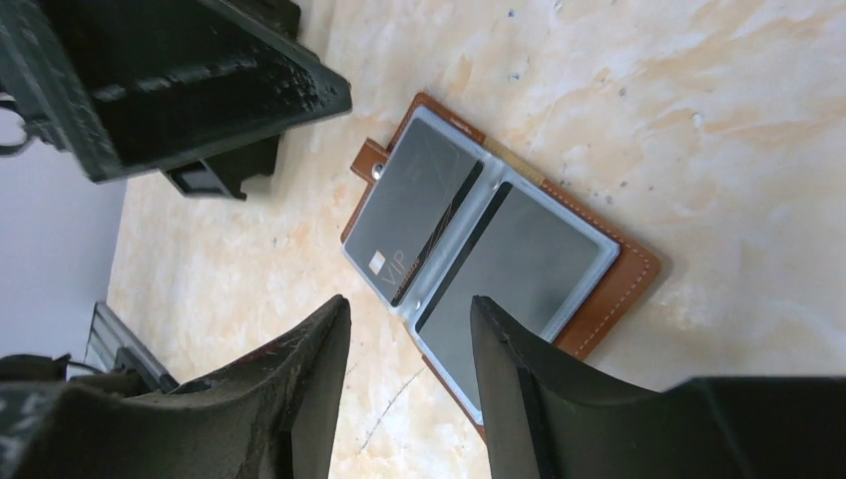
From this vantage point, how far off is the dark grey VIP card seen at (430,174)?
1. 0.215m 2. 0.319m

1

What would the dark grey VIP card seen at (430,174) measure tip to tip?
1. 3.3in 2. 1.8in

1

